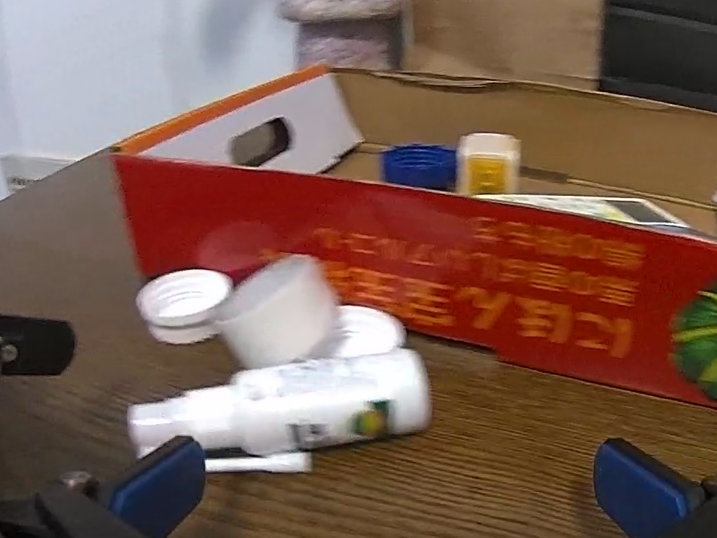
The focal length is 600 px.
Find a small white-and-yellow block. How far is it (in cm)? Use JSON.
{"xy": [486, 172], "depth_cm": 33.9}
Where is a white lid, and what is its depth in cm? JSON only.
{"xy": [182, 303], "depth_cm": 24.6}
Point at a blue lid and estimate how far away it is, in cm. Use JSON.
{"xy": [417, 164], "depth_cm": 37.7}
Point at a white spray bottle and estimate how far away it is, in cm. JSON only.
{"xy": [287, 405], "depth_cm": 18.0}
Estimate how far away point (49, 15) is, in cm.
83.0
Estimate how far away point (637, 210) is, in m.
0.33
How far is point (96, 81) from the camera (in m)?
0.86
